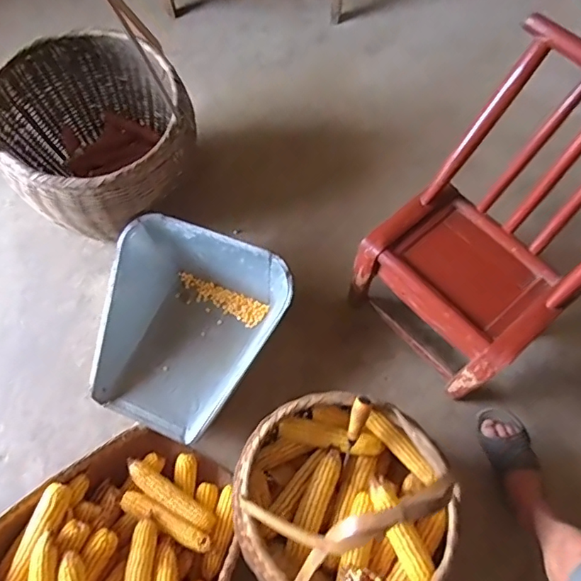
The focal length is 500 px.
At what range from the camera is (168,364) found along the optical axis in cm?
123.0

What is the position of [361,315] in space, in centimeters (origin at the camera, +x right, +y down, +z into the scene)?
(18.9, 7.2, 137.6)

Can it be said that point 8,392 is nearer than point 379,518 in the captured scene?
No

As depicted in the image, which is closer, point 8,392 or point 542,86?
point 8,392

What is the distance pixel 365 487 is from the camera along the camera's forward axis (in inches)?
38.14

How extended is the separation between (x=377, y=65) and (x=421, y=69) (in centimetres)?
14.8

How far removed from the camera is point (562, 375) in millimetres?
1296

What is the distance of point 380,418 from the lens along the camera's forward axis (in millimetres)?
995

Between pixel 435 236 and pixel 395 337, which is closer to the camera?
pixel 435 236

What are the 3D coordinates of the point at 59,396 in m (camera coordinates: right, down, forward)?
(-0.588, 0.270, 1.232)

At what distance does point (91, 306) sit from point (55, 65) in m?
0.628

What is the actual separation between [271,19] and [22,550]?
167.1cm

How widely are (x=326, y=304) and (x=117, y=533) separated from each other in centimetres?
70.9

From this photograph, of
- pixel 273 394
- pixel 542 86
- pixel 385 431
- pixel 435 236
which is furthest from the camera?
pixel 542 86

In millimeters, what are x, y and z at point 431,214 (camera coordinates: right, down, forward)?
(304, -163, 1122)

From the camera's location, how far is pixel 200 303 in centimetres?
134.5

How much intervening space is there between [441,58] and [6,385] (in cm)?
168.5

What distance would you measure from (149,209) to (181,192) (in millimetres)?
220

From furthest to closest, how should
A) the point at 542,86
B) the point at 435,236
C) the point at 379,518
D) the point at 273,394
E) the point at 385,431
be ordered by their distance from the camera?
the point at 542,86, the point at 273,394, the point at 435,236, the point at 385,431, the point at 379,518

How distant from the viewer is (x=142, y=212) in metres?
1.189

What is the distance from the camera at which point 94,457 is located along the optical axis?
3.409 feet

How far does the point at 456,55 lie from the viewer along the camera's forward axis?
68.95 inches

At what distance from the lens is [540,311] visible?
39.87 inches
